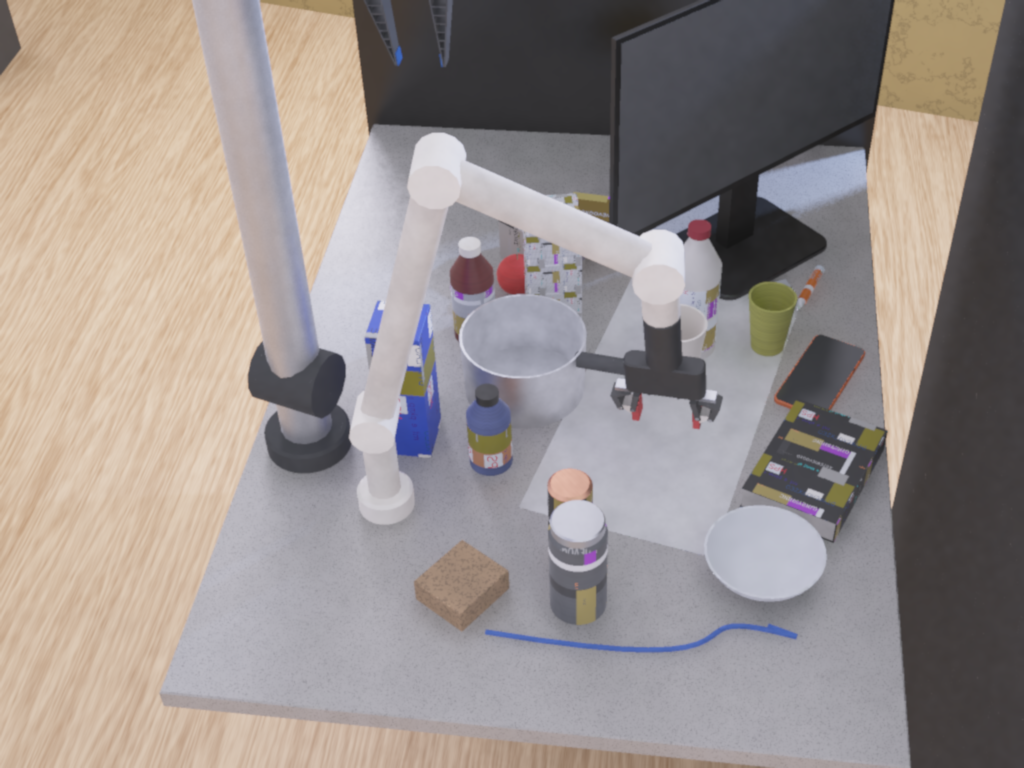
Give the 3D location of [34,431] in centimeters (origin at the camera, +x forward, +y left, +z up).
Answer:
(327.4, 110.6, -11.0)

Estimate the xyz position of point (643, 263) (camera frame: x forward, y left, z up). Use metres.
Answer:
(1.450, -0.135, 0.124)

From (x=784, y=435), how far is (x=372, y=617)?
0.576m

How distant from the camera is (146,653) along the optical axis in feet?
9.197

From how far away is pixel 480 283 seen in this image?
6.373 ft

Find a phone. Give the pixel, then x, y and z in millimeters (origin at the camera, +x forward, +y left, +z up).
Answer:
(820, 373), at (1941, -424, 14)

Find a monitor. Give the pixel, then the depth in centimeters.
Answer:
(737, 117), 196.7 centimeters

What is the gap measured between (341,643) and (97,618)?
54.84 inches

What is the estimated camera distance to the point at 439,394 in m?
1.949

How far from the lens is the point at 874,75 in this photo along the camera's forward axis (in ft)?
6.939

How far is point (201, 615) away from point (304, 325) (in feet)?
1.207

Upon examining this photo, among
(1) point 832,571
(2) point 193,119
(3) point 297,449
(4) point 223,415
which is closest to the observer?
(1) point 832,571

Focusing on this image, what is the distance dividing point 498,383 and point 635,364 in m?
0.299

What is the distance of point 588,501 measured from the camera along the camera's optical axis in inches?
64.40

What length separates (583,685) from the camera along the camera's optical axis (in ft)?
5.229

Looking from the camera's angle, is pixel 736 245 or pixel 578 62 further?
pixel 578 62

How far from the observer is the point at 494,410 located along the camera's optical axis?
5.814 ft

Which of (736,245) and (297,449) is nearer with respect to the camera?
(297,449)

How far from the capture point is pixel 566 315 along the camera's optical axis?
1.938 metres
